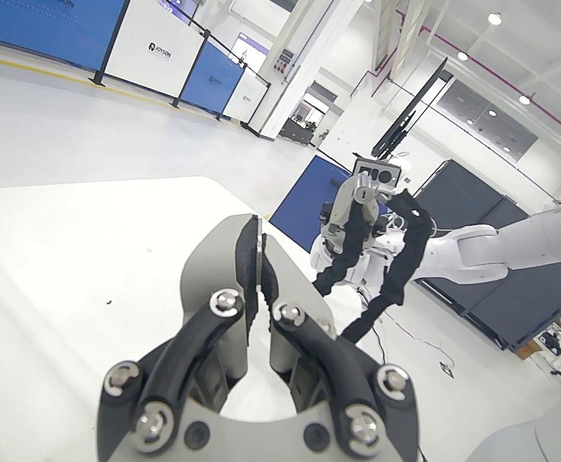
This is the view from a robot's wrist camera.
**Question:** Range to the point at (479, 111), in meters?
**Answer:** Estimated at 6.833 m.

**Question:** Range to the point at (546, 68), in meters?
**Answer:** Estimated at 5.935 m.

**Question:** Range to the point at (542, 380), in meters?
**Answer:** Estimated at 4.280 m.

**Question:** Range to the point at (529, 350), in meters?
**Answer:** Estimated at 4.695 m.

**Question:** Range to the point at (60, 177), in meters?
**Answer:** Estimated at 1.379 m.

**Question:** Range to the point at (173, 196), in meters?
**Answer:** Estimated at 0.630 m.

